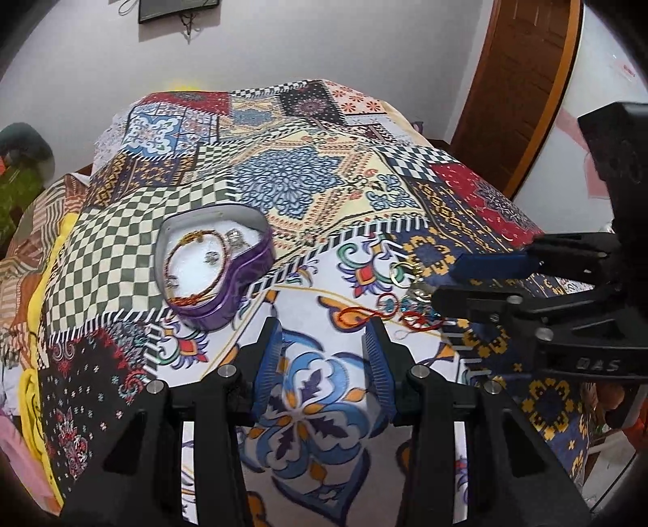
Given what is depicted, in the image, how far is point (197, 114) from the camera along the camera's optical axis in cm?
43.7

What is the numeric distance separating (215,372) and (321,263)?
0.361ft

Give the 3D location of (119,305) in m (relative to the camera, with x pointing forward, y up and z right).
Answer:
(0.153, -0.037, -0.172)

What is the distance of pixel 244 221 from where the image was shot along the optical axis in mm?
192

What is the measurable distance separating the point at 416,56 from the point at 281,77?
3.118 ft

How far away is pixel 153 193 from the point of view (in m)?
0.25

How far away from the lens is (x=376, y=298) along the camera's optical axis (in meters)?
0.15

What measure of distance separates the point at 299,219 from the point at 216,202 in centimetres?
9.0

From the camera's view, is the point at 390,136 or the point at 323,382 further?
the point at 390,136

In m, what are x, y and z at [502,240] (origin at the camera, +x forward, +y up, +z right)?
(0.219, 0.022, 0.192)

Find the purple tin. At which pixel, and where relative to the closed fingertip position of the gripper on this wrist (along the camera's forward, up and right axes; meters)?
(216, 268), offset (0.037, 0.030, -0.077)

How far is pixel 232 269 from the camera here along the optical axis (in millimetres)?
162

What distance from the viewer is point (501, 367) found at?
0.11 meters

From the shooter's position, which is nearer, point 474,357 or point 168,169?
point 474,357

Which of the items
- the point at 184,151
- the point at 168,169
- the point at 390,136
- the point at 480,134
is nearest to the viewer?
the point at 168,169

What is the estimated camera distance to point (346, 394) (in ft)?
0.36

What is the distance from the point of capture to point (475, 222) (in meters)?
0.24

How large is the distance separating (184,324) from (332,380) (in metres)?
0.12
